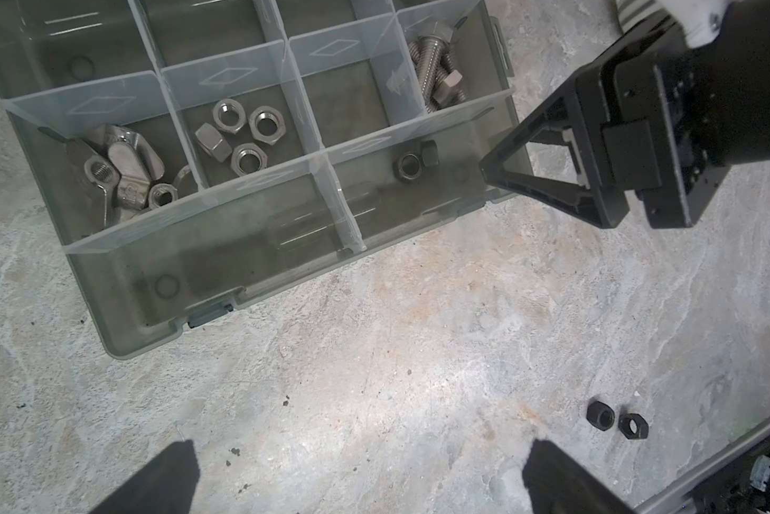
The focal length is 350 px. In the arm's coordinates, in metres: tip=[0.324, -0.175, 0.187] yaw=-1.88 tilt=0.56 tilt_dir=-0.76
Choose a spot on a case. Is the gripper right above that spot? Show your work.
Case: at (130, 303)
Where the gripper would land: (294, 336)
Offset right in the image ≈ -0.106 m
Offset up in the image ≈ 0.027 m
Image right, in the arm's axes = (cos(yaw), sin(yaw)) = (cos(-1.88), sin(-1.88)) = (-0.304, -0.953)
Image up, in the arm's axes = (-sin(yaw), cos(yaw)) = (0.953, -0.304)
Move = offset right × image right + offset up × image up = -0.106 × (-0.304, -0.953) + 0.027 × (0.953, -0.304) = (0.058, 0.093) m
New position = tip + move = (0.324, -0.175) + (0.058, 0.093) = (0.382, -0.082) m
Length of the move = √(0.058² + 0.093²) = 0.110 m
Lined up (within 0.02 m)? 0.110 ≥ 0.02, so no
